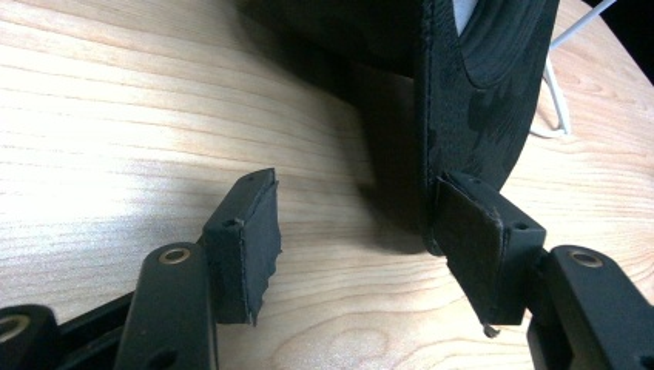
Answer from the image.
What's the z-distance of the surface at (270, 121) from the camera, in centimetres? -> 14.6 centimetres
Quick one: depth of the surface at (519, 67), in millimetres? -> 177 millimetres
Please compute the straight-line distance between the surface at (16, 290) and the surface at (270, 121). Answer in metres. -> 0.099 metres
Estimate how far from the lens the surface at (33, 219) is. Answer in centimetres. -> 9.2 centimetres
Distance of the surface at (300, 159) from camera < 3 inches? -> No
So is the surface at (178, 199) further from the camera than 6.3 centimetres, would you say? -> Yes
